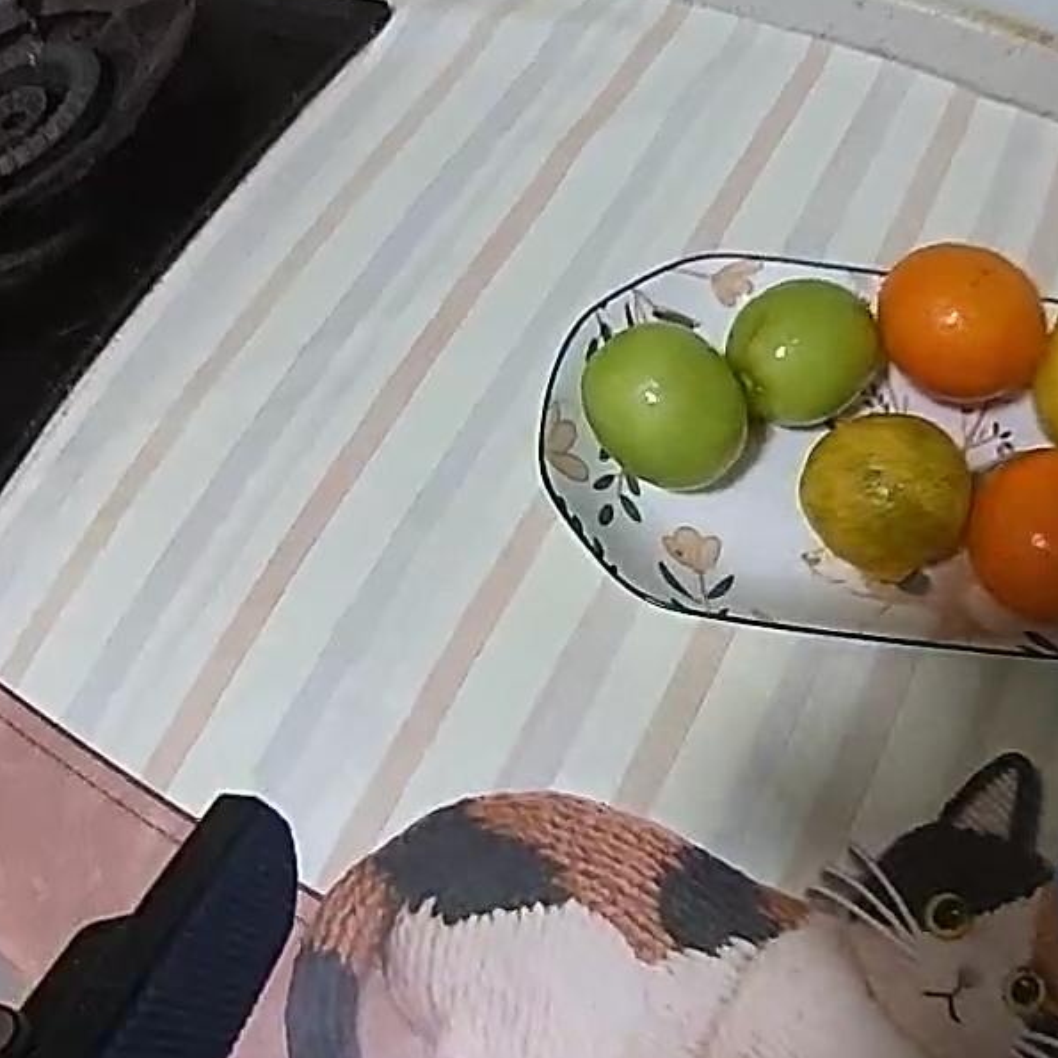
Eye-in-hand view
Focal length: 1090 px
The vector from the flowered plate near <731, 550> to the small fruit near <957, 317> has a length of 116mm.
Measured across, the small fruit near <957, 317> comes to 63mm.
From the lens, the flowered plate is about 392mm away.
